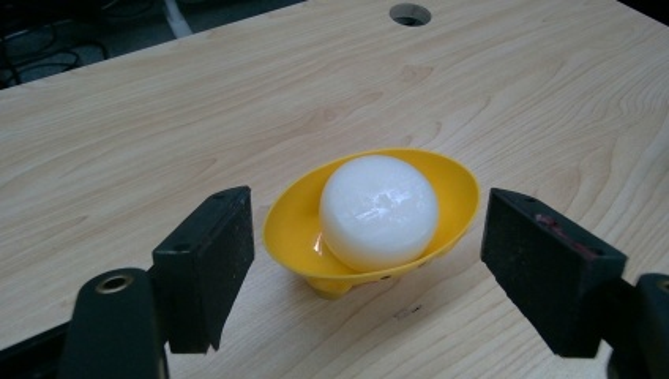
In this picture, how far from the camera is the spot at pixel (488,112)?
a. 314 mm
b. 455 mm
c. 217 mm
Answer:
a. 314 mm
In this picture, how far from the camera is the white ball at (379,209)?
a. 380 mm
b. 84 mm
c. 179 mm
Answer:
c. 179 mm
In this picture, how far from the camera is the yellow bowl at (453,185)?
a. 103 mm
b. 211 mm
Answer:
b. 211 mm
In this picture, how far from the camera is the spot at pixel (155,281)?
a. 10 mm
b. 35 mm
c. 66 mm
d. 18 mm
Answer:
c. 66 mm
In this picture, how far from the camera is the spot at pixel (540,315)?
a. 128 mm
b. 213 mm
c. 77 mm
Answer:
c. 77 mm
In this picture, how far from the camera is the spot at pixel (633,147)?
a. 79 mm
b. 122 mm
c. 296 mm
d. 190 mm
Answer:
c. 296 mm
